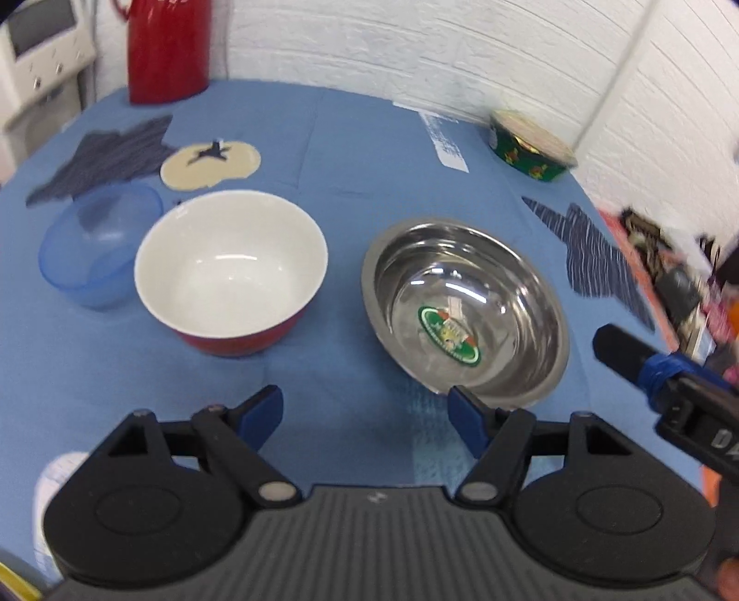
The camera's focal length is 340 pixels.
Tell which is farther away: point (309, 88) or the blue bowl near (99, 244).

Point (309, 88)

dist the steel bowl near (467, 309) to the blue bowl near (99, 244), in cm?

About 30.2 cm

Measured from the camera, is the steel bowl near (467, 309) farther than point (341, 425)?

Yes

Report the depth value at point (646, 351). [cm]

About 11.0 cm

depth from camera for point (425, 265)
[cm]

About 24.2 cm

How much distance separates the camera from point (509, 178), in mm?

About 436 mm

